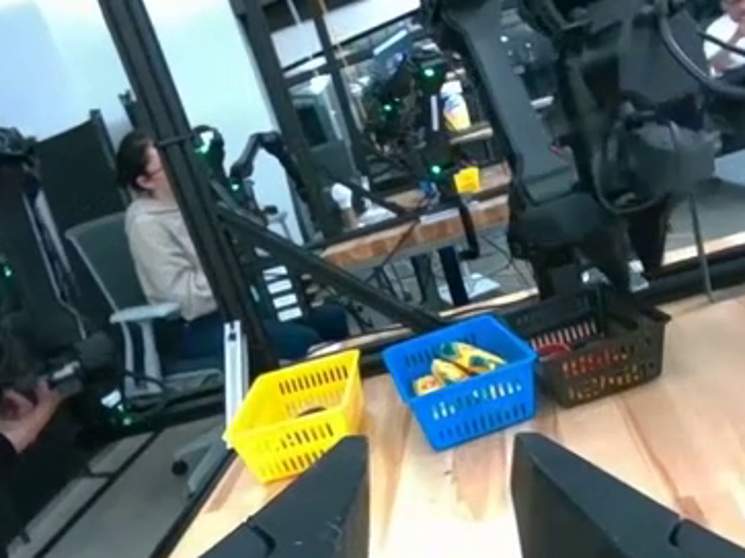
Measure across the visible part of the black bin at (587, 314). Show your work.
Physical size ≈ 10.6 cm
Edges: (542, 359), (667, 318)
Size in pixels = sqrt((667 - 542)^2 + (359 - 318)^2) = 132 px
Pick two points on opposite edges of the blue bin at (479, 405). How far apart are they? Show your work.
Physical size ≈ 11.1 cm
Edges: (405, 402), (536, 356)
Size in pixels = sqrt((536 - 405)^2 + (402 - 356)^2) = 139 px
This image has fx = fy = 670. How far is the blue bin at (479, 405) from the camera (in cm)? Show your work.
Depth = focal length * physical size / size in pixels = 670 * 11.1 / 139 = 53.5 cm
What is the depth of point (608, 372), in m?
0.542
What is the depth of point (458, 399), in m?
0.535
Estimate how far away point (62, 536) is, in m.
2.702
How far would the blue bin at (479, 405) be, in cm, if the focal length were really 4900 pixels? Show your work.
Depth = focal length * physical size / size in pixels = 4900 * 11.1 / 139 = 391.3 cm
